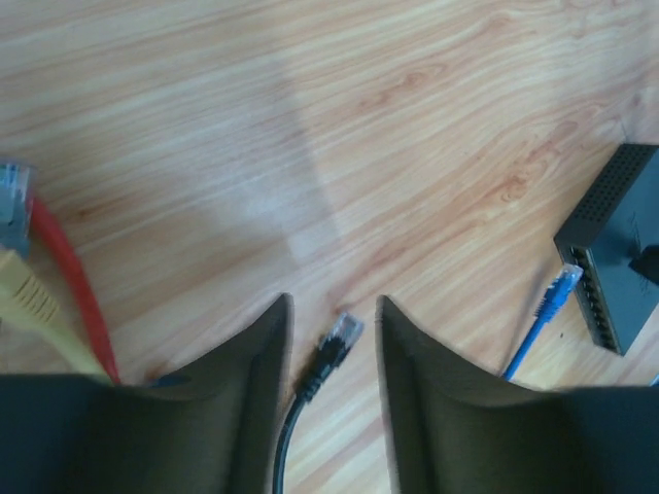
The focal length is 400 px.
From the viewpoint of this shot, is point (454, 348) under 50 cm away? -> yes
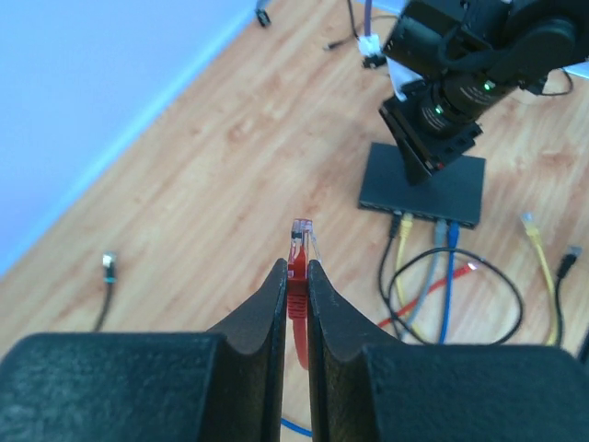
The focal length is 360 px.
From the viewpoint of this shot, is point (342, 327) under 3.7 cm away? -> no
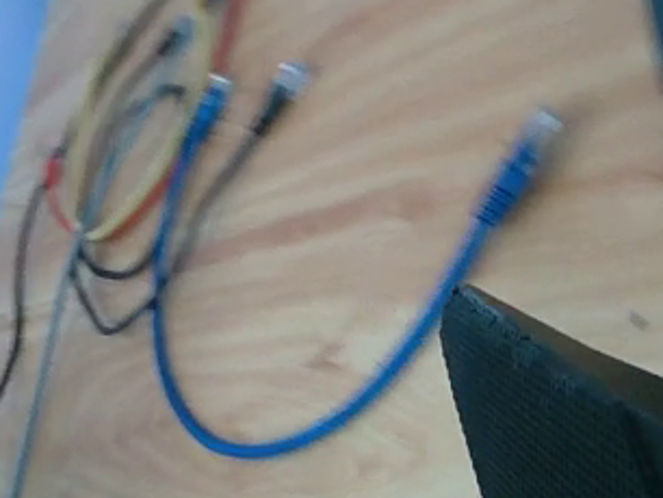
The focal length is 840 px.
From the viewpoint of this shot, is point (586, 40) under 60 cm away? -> yes
